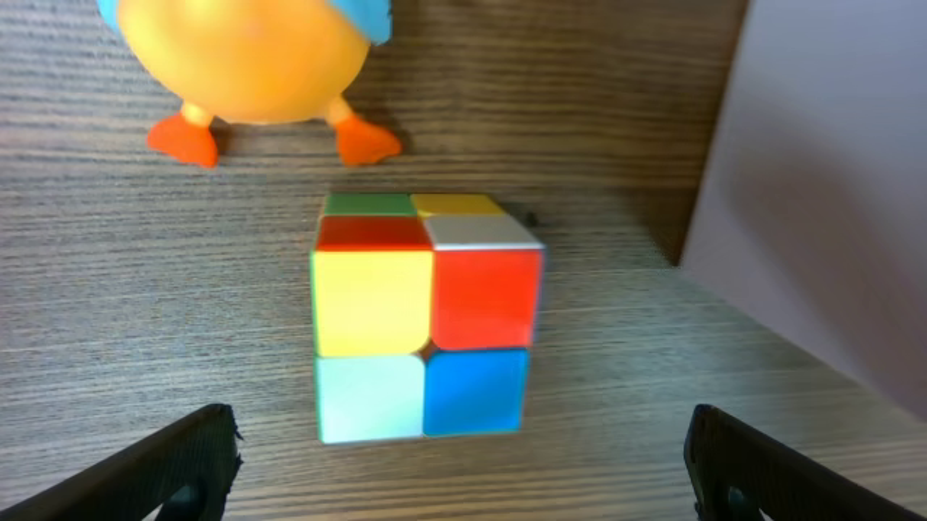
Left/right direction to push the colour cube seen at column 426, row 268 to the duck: left.
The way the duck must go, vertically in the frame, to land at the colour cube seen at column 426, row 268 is down.
